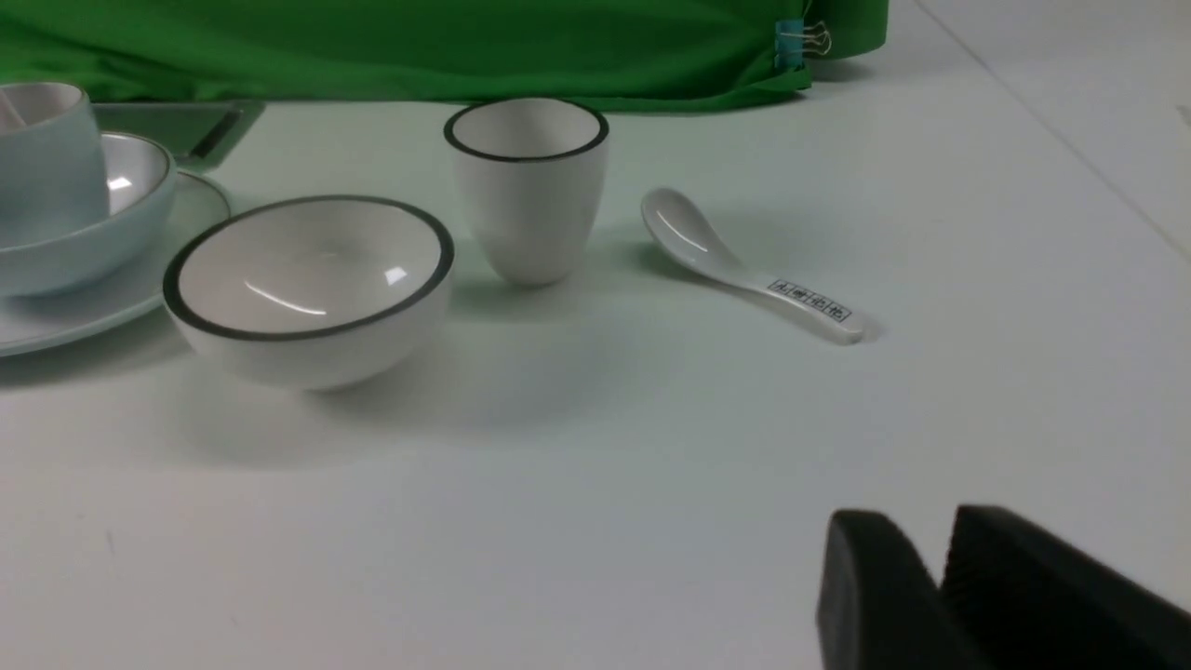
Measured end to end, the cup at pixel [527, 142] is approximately 0.092 m.
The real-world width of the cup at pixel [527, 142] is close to 0.065 m.
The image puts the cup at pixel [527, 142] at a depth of 0.427 m.
